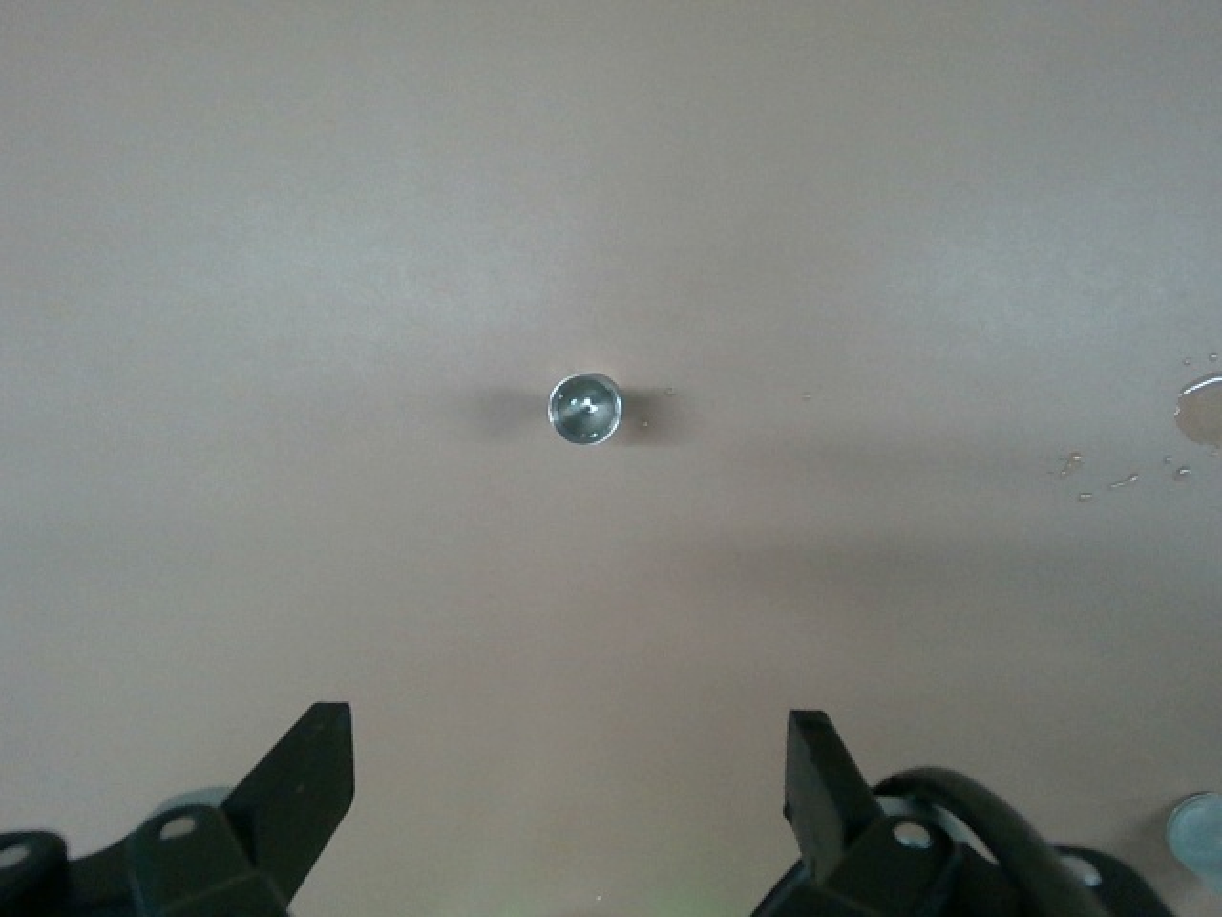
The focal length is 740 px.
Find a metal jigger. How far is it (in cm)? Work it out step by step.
Pixel: (587, 407)
Endpoints: (548, 409), (623, 409)
Size in the image = 623 - 548 = 75 px
Actual size: about 5.2 cm
Depth = focal length * actual size / size in the image = 740 * 5.2 / 75 = 51.3 cm
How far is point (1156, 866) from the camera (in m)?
0.66
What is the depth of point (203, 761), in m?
0.66
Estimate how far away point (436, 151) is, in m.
0.58
